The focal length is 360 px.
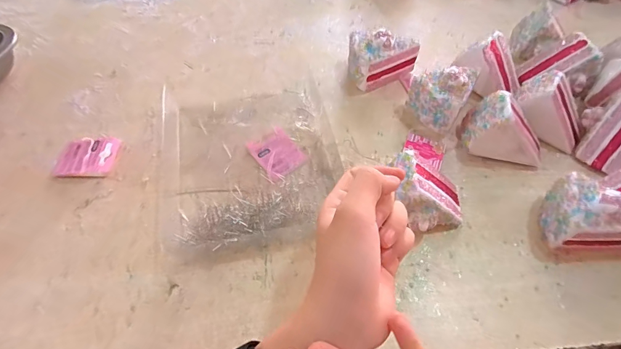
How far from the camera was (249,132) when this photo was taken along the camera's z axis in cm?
41.3

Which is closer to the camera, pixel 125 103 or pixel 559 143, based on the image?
pixel 559 143

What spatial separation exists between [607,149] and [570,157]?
0.04 metres

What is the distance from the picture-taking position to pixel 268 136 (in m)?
0.41

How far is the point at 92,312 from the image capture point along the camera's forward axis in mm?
311

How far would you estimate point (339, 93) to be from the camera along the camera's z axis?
456mm

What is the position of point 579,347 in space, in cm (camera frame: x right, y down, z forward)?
(22.6, 14.5, 29.3)

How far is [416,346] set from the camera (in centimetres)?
21.3

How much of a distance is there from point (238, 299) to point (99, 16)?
1.614 feet

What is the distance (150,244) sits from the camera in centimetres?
34.3

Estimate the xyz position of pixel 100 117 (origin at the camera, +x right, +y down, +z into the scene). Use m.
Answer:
(-0.244, -0.067, 0.430)

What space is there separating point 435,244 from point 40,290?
0.35 m

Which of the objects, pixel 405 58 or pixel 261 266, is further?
pixel 405 58

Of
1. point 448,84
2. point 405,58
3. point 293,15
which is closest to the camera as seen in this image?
point 448,84

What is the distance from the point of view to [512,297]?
316 mm

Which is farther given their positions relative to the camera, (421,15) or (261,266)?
(421,15)

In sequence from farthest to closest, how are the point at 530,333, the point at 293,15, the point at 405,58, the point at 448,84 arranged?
1. the point at 293,15
2. the point at 405,58
3. the point at 448,84
4. the point at 530,333

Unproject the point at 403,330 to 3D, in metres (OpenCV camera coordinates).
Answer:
(0.056, 0.093, 0.214)

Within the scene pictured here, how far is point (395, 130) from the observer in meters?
0.42

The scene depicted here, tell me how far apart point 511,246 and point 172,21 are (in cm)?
54.2

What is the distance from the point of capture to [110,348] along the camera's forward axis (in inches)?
11.67

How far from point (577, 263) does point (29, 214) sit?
1.739 feet

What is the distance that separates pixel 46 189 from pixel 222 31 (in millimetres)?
303
